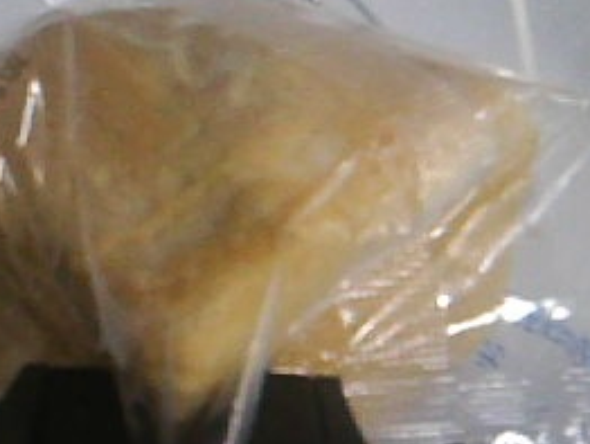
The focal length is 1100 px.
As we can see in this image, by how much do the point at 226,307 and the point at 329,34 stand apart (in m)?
0.057

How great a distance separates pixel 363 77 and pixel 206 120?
0.078 ft

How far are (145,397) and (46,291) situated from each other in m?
0.023

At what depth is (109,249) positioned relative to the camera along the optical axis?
4.62 inches

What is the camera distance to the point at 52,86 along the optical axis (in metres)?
0.135

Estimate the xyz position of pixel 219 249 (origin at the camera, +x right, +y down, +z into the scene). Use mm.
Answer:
(-8, 3, 115)

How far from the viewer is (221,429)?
105mm

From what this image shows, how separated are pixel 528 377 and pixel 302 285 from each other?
4.6 centimetres

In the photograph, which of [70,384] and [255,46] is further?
[255,46]

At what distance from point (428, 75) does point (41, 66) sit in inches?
2.02

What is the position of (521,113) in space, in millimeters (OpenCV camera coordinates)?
(30, -15, 154)

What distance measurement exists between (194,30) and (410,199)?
3.8cm

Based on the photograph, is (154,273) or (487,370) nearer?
(154,273)

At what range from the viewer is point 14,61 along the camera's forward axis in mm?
140

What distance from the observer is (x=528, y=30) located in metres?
0.392

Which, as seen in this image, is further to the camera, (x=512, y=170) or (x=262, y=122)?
(x=512, y=170)

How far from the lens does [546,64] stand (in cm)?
38.7

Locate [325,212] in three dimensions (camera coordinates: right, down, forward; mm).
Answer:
(3, -1, 123)

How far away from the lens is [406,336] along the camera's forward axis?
13.8 cm

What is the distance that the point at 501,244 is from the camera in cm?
15.0

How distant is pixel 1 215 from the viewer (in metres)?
0.126
